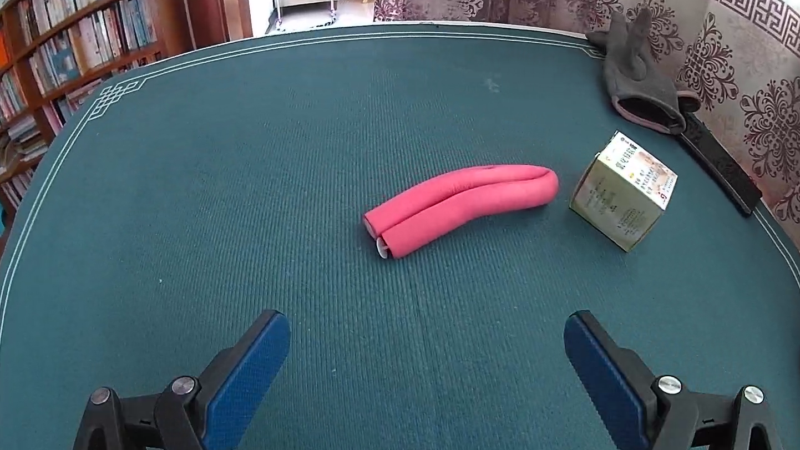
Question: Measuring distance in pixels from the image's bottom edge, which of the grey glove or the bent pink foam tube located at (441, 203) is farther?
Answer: the grey glove

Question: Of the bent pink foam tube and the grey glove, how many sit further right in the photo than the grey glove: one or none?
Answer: none

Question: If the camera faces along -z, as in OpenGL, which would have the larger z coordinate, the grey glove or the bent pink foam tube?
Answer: the bent pink foam tube

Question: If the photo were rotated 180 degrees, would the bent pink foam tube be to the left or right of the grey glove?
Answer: right

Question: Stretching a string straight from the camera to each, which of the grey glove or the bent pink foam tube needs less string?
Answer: the bent pink foam tube

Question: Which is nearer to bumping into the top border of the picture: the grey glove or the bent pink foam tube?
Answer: the grey glove

